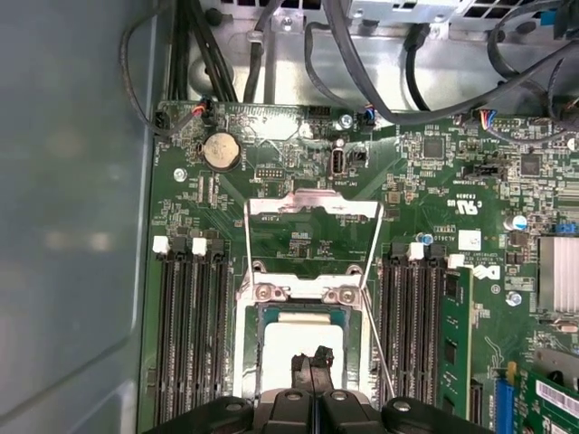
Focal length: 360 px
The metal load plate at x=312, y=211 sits 0.204 m from the camera.
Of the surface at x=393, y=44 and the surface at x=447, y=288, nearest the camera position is the surface at x=447, y=288.
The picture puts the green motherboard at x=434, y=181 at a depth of 0.209 m.
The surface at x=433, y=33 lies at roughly 0.225 m from the camera.
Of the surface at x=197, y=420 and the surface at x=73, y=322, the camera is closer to the surface at x=197, y=420.
